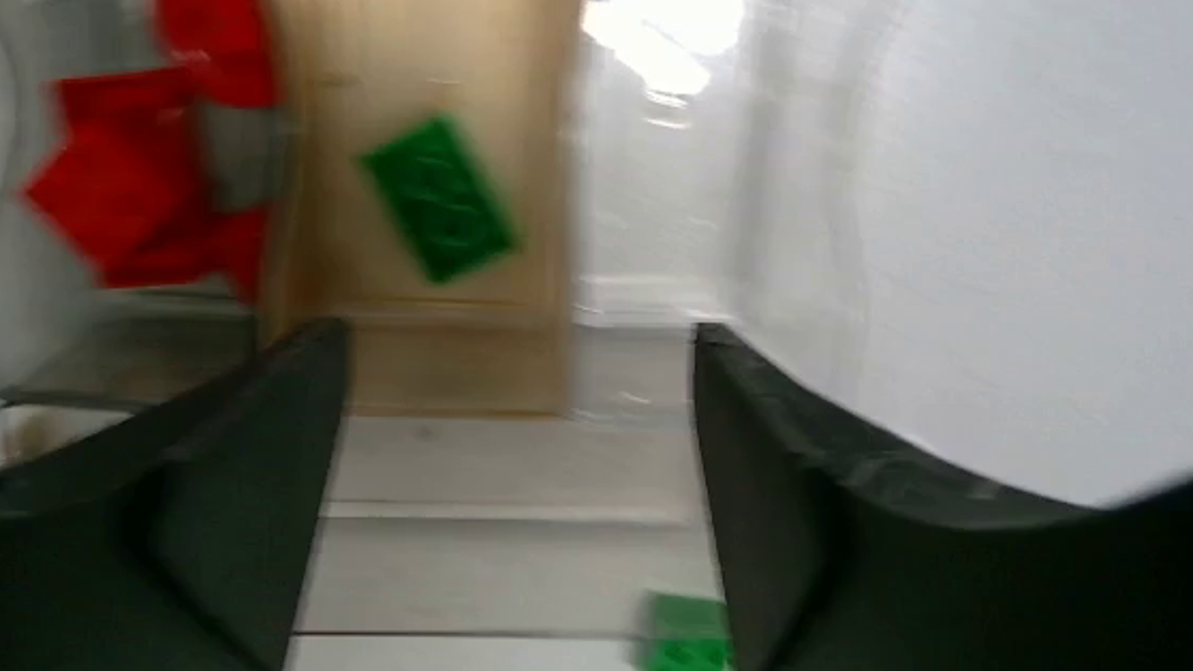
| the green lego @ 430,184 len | 46 mm. |
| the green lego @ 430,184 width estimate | 30 mm. |
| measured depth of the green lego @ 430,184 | 256 mm. |
